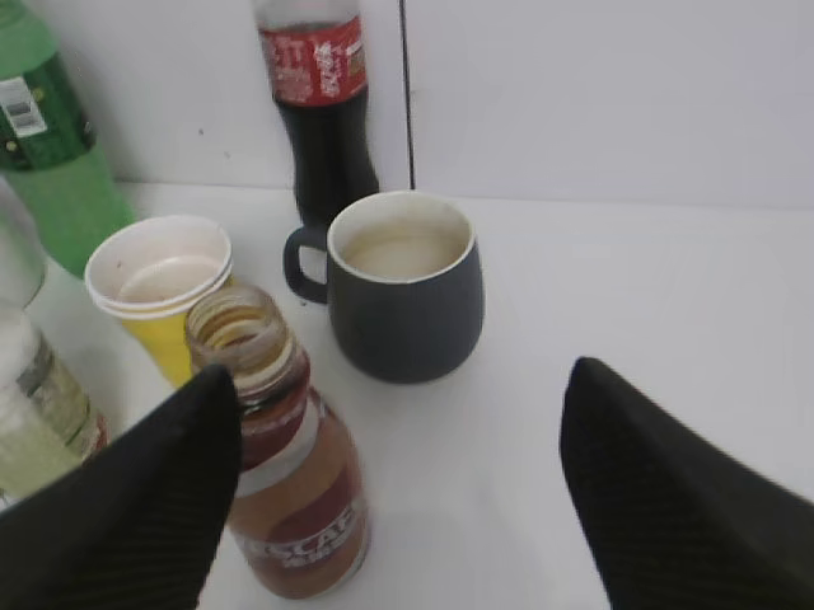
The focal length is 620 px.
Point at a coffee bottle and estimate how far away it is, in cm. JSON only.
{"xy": [298, 517], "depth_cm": 21.8}
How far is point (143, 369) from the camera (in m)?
0.367
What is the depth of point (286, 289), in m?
0.413
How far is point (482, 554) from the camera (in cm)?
28.1
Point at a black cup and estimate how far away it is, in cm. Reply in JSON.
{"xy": [402, 295], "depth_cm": 29.8}
